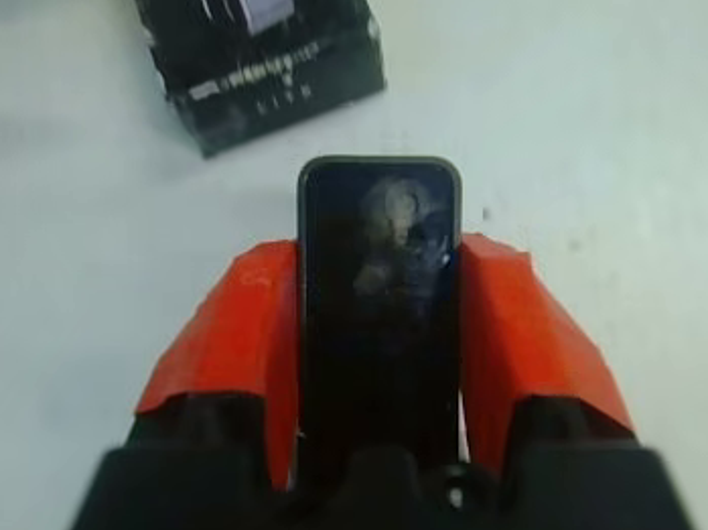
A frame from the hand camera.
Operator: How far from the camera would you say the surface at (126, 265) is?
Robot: The estimated depth of the surface at (126, 265) from the camera is 16.4 centimetres.
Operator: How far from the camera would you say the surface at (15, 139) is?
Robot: The estimated depth of the surface at (15, 139) from the camera is 18.4 centimetres.
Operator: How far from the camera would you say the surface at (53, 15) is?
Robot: The estimated depth of the surface at (53, 15) from the camera is 19.9 centimetres.
